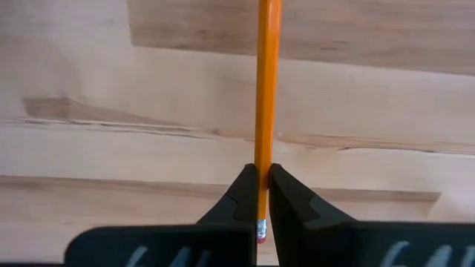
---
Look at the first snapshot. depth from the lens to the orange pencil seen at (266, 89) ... 8.9 cm.
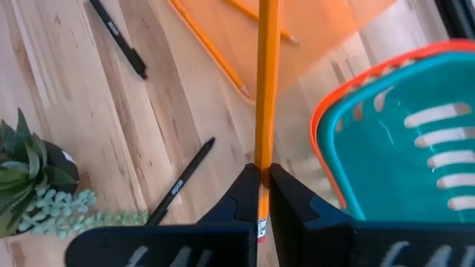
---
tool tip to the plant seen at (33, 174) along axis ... 9.4 cm.
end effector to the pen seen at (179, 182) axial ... 14.5 cm.
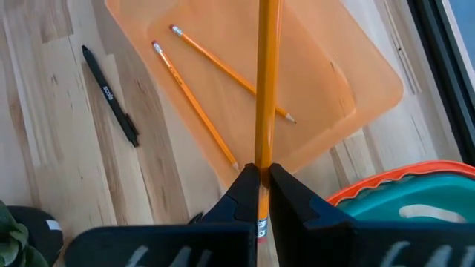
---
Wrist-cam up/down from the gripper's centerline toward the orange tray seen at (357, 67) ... Up.
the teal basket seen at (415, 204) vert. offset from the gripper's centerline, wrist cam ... Down: 11.1 cm.
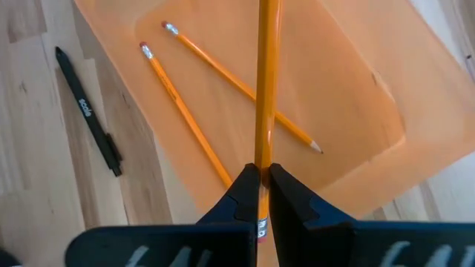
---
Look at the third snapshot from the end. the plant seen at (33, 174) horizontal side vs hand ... Left.
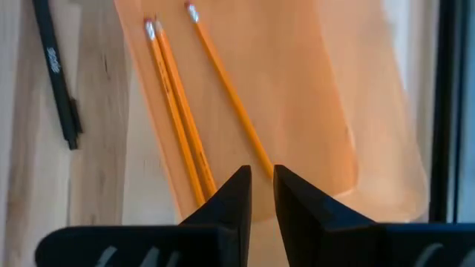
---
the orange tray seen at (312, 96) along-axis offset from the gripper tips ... 13.0 cm.
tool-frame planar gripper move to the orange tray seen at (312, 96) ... Right: 5.5 cm; up: 0.8 cm.
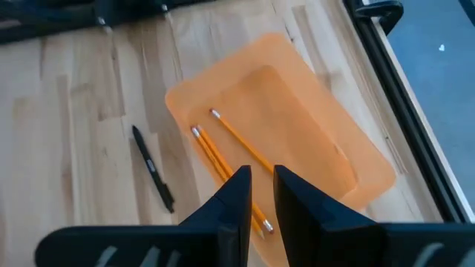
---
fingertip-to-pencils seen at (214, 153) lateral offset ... Left: 5.1 cm.
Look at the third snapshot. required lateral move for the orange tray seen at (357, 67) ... Right.
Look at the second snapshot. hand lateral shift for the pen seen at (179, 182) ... Left: 8.3 cm.
